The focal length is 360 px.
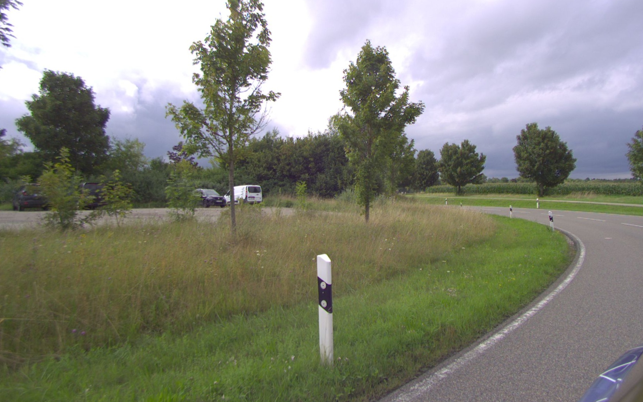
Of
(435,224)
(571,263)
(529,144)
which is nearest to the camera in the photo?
(571,263)

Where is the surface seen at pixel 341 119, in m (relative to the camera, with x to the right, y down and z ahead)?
(0.71, -2.80, 13.05)

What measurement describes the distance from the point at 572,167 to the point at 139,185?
5493cm

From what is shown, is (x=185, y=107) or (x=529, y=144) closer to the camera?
(x=185, y=107)

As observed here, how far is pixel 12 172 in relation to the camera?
92.9ft

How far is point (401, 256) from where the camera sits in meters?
9.23

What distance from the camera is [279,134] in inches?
1584

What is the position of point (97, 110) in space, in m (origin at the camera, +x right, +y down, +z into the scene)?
(-20.59, -8.02, 33.30)

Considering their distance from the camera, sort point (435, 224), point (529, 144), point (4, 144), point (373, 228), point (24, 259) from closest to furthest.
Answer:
point (24, 259)
point (373, 228)
point (435, 224)
point (4, 144)
point (529, 144)

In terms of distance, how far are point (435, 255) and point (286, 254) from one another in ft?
14.2

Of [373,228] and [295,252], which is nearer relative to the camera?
[295,252]

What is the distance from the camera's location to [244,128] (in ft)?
35.0

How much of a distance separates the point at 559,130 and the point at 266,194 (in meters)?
44.2

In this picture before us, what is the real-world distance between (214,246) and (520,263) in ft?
22.7

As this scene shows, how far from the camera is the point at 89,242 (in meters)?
8.95

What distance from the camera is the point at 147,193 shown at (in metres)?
31.8

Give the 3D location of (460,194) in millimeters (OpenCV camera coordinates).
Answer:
(26804, -1262, 70743)

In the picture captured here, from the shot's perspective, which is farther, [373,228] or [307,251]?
[373,228]

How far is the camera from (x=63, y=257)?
6.50m

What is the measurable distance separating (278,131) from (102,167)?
20.4 meters

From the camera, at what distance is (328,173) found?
124 feet

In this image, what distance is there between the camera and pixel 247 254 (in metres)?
7.98

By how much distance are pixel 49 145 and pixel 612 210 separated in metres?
46.6
